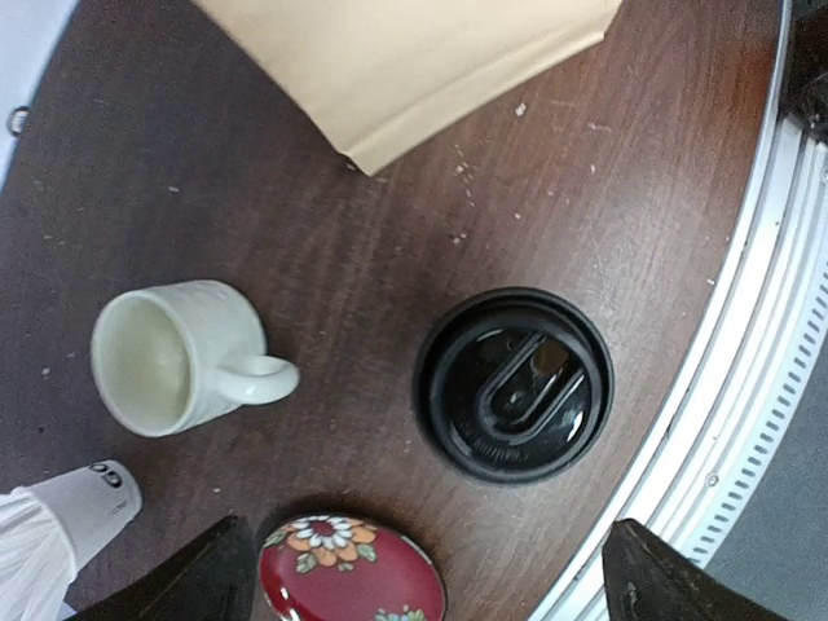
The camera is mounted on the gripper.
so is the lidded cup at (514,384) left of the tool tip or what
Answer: no
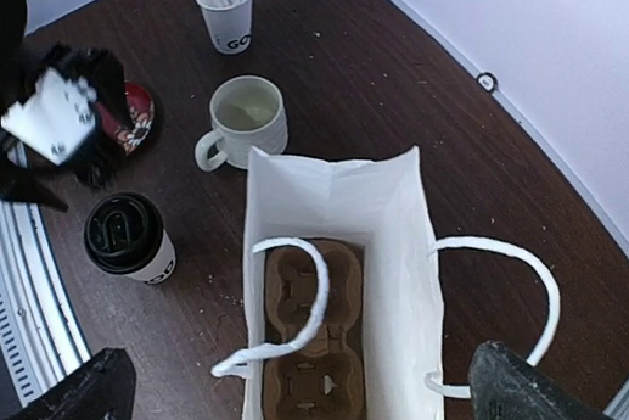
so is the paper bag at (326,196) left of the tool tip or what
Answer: no
